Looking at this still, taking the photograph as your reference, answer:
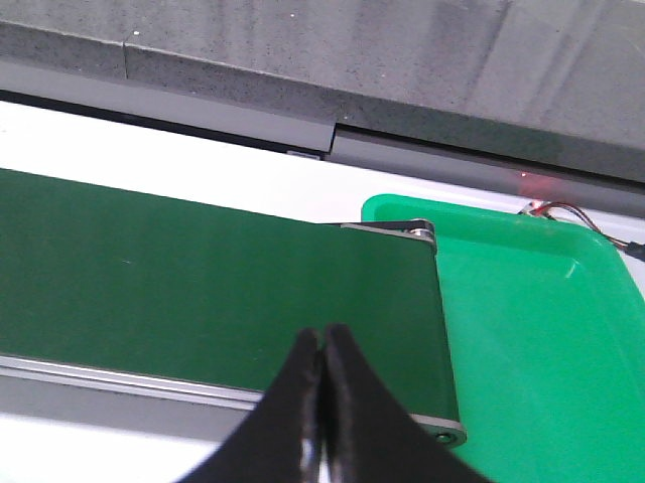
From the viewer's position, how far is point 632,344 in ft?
1.42

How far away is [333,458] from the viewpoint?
91mm

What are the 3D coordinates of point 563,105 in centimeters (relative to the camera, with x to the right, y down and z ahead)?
(28.0, -14.3, 57.2)

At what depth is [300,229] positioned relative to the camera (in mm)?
382

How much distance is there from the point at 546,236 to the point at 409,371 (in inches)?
10.88

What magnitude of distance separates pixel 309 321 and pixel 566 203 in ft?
1.30

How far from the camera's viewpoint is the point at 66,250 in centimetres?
32.8

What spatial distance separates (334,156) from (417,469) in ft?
1.73

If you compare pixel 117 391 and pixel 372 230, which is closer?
pixel 117 391

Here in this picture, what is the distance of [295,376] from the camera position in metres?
0.09

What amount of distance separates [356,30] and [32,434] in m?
0.54

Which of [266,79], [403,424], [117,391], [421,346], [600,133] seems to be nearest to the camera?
[403,424]

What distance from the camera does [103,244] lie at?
337 millimetres

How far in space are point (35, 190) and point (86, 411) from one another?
15.9cm

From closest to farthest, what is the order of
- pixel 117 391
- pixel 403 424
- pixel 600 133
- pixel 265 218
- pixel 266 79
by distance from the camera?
pixel 403 424 → pixel 117 391 → pixel 265 218 → pixel 266 79 → pixel 600 133

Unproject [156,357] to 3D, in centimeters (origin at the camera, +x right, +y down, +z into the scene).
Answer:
(-9.3, 7.3, 28.6)

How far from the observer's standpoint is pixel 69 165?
0.49 meters

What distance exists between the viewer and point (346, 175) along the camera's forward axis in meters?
0.56

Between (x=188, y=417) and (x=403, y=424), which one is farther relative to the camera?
(x=188, y=417)

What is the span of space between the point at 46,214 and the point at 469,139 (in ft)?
1.32

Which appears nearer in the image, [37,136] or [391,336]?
[391,336]

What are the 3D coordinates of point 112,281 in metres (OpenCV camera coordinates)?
(-0.131, 0.033, 0.317)

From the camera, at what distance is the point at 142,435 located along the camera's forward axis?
32.0 centimetres
